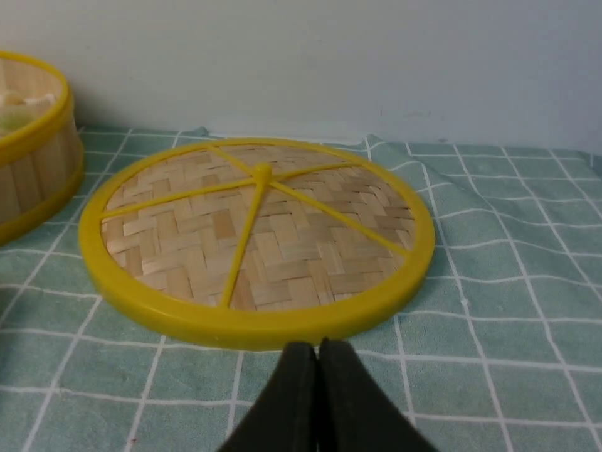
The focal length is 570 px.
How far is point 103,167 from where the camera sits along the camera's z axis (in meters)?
0.49

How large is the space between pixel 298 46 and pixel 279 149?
0.10 m

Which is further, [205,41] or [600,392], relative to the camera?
[205,41]

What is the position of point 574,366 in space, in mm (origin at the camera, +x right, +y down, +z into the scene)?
(152, 78, 320)

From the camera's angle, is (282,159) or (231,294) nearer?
(231,294)

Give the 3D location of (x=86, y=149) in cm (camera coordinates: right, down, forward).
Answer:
(-19.9, -7.1, 52.3)

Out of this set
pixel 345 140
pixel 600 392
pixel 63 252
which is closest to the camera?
pixel 600 392

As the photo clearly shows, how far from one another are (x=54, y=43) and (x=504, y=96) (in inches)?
16.60

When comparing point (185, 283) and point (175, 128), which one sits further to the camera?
point (175, 128)

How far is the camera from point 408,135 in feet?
1.90

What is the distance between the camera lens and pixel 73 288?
1.154ft

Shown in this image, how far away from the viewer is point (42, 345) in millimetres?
309

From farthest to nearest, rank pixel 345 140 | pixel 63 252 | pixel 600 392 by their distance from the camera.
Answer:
pixel 345 140, pixel 63 252, pixel 600 392

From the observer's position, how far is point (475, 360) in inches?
12.56

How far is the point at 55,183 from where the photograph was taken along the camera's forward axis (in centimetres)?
41.2

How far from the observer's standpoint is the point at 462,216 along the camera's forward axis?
44.8 centimetres

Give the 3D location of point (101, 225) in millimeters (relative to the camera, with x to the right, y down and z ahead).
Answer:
(-133, -1, 376)

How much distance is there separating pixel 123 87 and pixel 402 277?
34.2cm

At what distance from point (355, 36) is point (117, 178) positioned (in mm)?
248

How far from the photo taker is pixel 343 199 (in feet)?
1.39

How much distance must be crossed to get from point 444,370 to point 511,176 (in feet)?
0.90

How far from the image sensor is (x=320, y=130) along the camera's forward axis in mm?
574

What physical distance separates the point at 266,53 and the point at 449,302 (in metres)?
0.29
